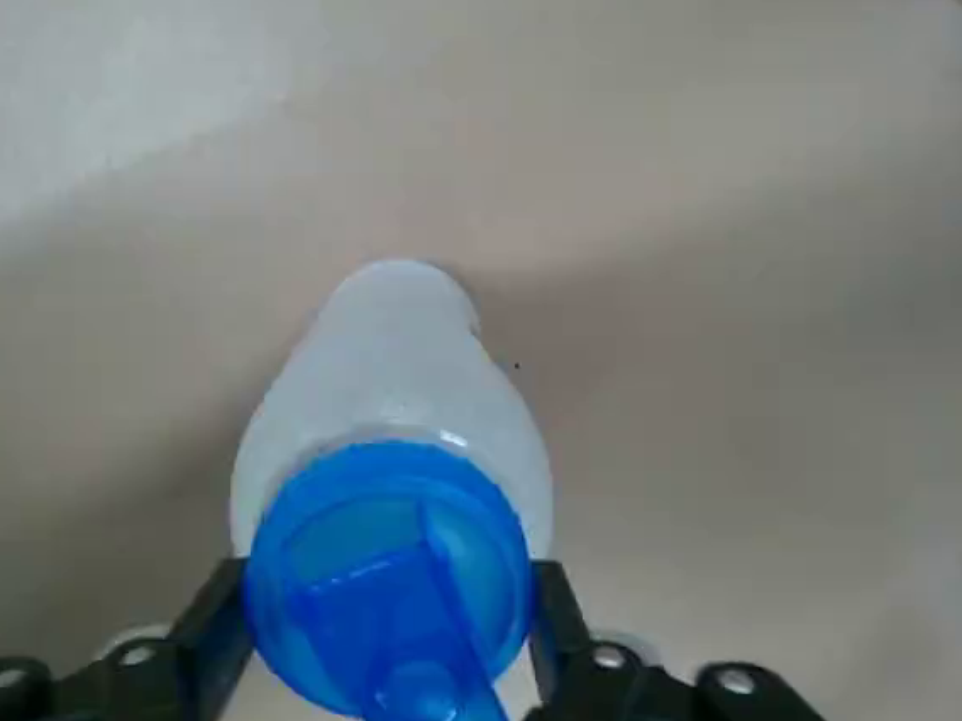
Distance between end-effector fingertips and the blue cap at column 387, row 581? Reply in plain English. Measured at the fingertips, my distance to the blue cap at column 387, row 581 is 26 millimeters.
